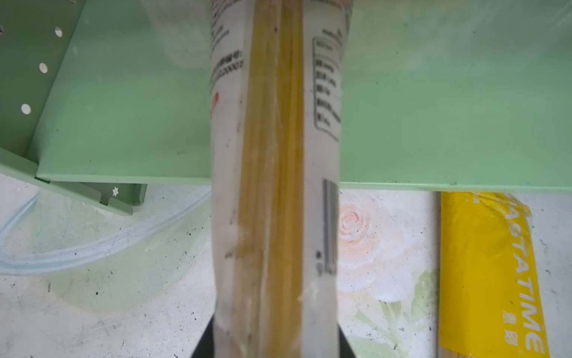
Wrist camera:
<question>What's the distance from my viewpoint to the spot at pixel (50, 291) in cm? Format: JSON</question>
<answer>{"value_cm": 24.0}</answer>
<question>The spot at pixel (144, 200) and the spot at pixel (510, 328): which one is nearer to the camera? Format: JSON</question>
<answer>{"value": "spot at pixel (510, 328)"}</answer>
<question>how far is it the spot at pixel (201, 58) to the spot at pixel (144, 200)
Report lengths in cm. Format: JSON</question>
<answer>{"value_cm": 16.9}</answer>
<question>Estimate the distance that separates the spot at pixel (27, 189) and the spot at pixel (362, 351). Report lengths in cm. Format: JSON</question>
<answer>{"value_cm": 38.1}</answer>
